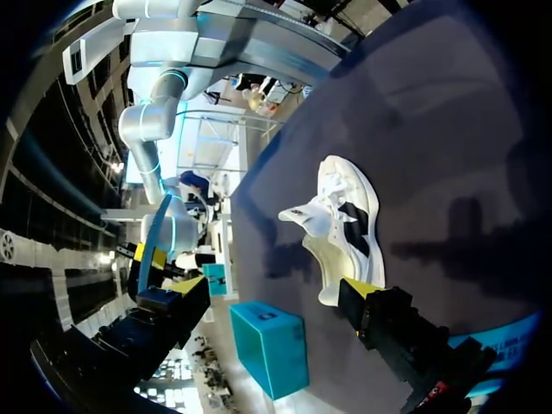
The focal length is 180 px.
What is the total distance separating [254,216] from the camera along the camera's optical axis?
2.667 feet

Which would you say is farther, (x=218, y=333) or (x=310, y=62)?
(x=218, y=333)

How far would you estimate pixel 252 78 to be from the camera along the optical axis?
6.757 feet

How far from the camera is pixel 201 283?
3.72 inches

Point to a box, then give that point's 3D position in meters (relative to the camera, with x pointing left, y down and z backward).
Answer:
[271, 346], at (0.009, 0.376, -0.407)

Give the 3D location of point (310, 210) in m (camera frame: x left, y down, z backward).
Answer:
(-0.054, -0.001, -0.276)

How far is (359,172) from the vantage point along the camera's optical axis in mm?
314

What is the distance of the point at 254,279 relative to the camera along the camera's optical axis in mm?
811

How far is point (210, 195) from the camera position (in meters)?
3.87

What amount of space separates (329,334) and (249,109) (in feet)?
11.54

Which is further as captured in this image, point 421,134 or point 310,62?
point 310,62

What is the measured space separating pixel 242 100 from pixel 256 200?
9.186ft

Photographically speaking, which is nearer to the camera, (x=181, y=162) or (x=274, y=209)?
(x=274, y=209)

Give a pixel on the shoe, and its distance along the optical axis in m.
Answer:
[341,226], 0.274 m

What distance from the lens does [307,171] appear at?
0.49 m

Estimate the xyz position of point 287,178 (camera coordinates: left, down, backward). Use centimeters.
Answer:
(-4.2, -10.3, -57.5)

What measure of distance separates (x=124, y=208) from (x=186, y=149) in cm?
522.4

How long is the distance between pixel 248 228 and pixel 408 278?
0.74 metres

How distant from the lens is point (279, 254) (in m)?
0.62
